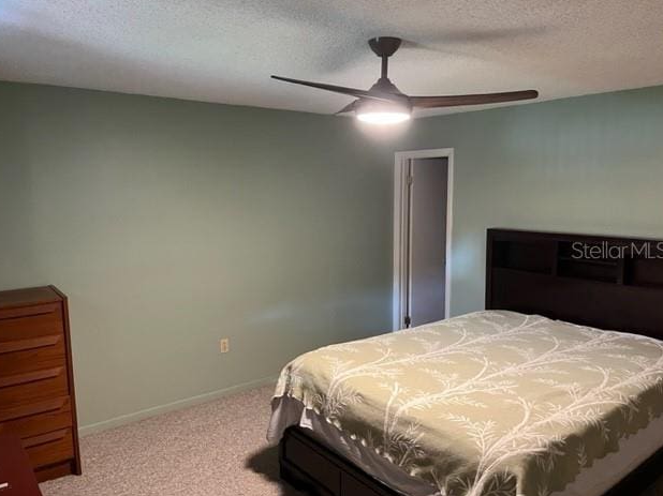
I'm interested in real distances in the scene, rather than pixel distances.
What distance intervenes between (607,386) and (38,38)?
9.74ft

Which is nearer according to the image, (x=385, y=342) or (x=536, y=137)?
(x=385, y=342)

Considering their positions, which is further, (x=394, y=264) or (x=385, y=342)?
(x=394, y=264)

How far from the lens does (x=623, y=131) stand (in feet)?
10.8

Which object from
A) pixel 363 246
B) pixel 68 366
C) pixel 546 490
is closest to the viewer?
pixel 546 490

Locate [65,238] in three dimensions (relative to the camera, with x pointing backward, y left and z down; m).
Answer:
(-3.12, 1.68, -0.06)

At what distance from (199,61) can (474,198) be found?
8.51 feet

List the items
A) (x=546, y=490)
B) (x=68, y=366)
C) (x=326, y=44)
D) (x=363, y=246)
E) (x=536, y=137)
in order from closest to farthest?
(x=546, y=490), (x=326, y=44), (x=68, y=366), (x=536, y=137), (x=363, y=246)

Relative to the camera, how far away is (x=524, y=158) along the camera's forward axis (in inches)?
151

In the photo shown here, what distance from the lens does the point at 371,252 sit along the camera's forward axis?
474cm

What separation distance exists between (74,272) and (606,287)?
3.53 metres

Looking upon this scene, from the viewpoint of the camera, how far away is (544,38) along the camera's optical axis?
208 cm

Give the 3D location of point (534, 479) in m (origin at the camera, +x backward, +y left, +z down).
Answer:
(-1.74, -0.71, 0.82)

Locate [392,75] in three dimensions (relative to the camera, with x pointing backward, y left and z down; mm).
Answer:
(-2761, -337, -962)

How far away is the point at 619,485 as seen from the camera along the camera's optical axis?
87.3 inches

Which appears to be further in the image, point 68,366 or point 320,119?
point 320,119

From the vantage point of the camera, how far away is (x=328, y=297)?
448cm

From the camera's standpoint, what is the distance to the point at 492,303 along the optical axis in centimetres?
404

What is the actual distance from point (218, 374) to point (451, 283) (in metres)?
2.13

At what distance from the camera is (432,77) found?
283cm

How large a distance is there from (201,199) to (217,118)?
0.62 m

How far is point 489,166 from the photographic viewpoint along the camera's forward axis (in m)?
4.05

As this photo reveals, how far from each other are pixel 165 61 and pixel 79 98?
39.5 inches
